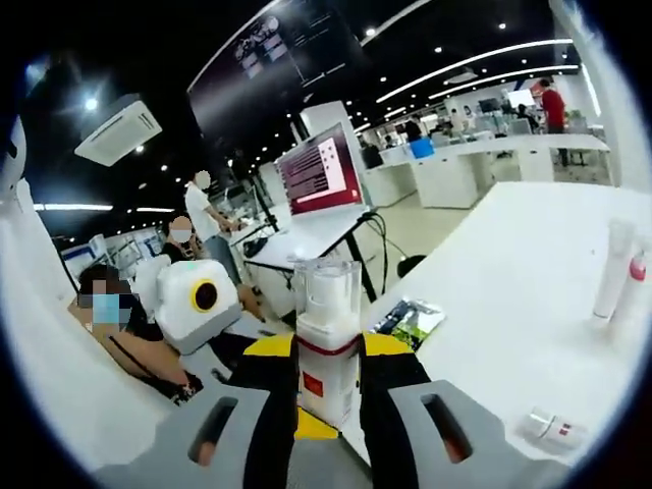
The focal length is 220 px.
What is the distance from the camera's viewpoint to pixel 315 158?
1.990 ft

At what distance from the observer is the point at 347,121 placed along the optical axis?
172.76 inches

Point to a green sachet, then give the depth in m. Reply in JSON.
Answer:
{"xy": [408, 320], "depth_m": 0.386}

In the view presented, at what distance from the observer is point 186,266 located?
0.14 meters

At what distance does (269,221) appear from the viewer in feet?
4.69

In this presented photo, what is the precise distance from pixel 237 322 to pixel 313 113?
4.97 m

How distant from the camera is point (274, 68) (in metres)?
0.43

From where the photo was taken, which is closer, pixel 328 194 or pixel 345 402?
pixel 345 402

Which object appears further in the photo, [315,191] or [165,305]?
[315,191]

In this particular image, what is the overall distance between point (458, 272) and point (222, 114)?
83.2 centimetres

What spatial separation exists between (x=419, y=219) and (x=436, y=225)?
38.1cm

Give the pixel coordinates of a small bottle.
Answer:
(555, 428)

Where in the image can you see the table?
(509, 306)

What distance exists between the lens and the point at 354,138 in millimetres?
4310

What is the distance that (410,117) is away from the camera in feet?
15.29

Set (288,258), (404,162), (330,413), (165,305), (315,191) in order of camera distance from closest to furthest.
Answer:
(330,413) → (165,305) → (288,258) → (315,191) → (404,162)

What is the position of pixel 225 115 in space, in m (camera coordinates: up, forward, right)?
(0.407, 0.559, -0.332)

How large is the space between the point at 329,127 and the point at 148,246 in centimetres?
525.2

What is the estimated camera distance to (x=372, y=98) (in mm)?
4527

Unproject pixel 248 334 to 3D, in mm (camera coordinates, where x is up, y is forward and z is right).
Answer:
(-81, 165, -69)
